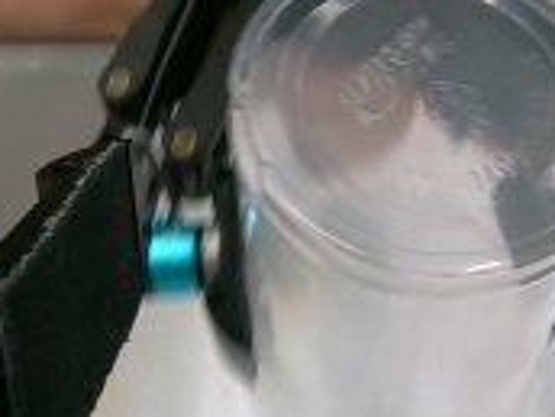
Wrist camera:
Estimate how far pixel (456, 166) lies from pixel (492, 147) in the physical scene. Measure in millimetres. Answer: approximately 6 millimetres
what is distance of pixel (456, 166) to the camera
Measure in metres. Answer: approximately 0.102 metres
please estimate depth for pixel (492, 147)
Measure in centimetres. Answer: approximately 10.3 centimetres
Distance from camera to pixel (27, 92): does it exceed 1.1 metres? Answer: yes
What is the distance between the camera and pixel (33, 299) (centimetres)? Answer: approximately 7.3 centimetres
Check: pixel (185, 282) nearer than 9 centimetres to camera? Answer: no
